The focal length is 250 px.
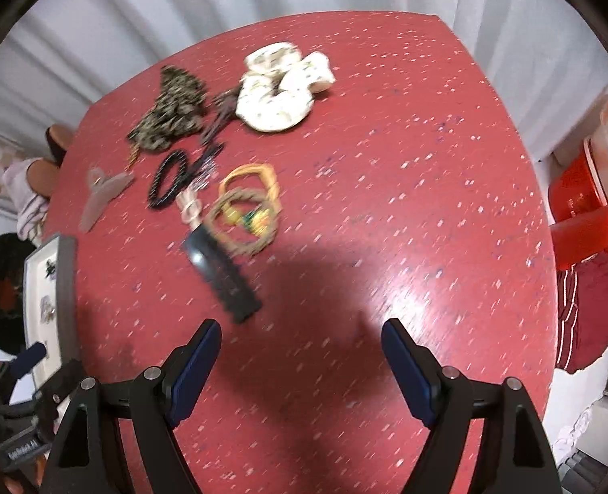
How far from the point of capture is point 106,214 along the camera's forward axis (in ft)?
0.766

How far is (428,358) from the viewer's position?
7.1cm

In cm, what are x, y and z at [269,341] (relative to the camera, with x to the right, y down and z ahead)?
(-2.5, 6.7, 16.6)

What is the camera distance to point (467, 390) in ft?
0.173

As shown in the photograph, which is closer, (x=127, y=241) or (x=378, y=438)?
(x=378, y=438)

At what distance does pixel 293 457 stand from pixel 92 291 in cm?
28.1

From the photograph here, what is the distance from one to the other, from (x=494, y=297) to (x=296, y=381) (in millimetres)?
161

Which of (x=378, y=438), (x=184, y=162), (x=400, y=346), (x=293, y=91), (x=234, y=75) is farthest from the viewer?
(x=234, y=75)

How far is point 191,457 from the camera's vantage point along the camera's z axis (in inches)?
5.97

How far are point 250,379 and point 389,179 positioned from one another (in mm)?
184

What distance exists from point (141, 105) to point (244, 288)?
13.57 inches

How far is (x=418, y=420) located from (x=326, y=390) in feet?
0.248

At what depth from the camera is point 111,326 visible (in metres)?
0.197

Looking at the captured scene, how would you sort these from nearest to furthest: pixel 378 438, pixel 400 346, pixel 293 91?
pixel 400 346 → pixel 378 438 → pixel 293 91

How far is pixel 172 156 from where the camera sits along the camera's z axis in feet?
0.701

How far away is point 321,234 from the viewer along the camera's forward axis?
0.581 feet

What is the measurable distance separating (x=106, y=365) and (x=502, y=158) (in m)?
0.465

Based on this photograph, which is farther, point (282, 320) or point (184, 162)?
point (184, 162)

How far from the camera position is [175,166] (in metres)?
0.221

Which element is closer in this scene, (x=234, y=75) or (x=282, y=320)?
(x=282, y=320)

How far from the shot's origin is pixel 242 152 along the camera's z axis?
207 mm

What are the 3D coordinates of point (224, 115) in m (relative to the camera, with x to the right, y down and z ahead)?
(-0.076, -0.127, 0.205)

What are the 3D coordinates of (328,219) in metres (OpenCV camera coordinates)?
(0.017, -0.020, 0.178)
